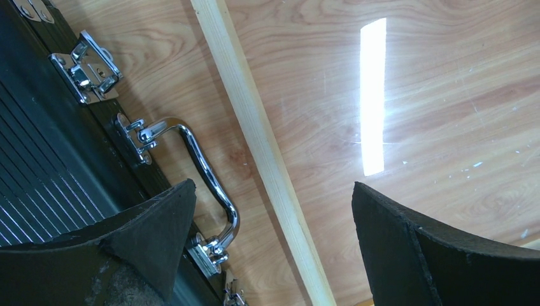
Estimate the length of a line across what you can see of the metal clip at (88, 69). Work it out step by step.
Real span ~ 3.3 cm
Edges: (74, 48), (109, 99)
Span in pixels = sqrt((109 - 74)**2 + (99 - 48)**2) = 62 px
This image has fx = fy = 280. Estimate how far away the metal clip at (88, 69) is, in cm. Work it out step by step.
Depth = focal length * real span / span in pixels = 280 * 3.3 / 62 = 14.9 cm
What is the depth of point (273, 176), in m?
0.212
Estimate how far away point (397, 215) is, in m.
0.097
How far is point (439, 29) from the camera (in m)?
0.206
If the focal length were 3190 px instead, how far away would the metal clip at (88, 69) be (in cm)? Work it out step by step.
Depth = focal length * real span / span in pixels = 3190 * 3.3 / 62 = 169.8 cm
